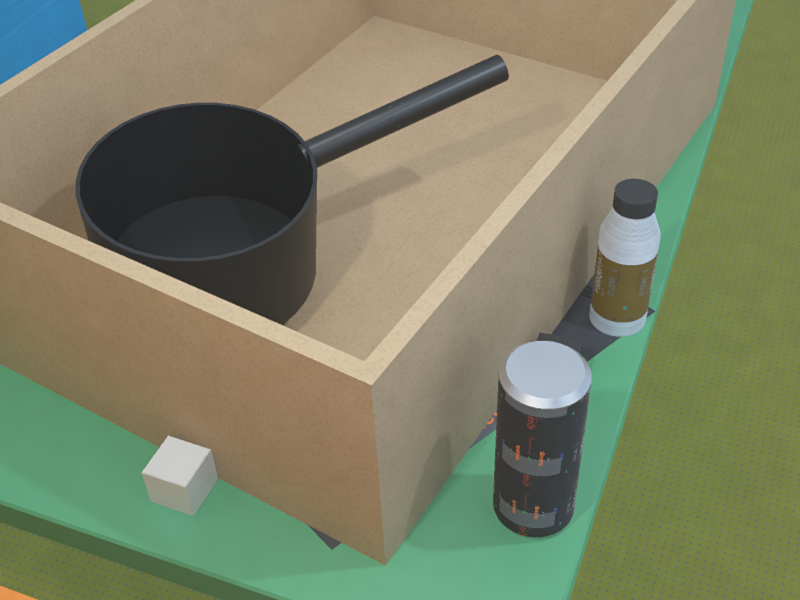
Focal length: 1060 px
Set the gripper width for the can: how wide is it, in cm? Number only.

5.1

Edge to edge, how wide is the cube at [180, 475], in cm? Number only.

4.6

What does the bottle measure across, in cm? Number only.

4.2

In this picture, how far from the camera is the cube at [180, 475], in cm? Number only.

68.7

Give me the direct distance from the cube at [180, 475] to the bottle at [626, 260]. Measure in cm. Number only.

34.3

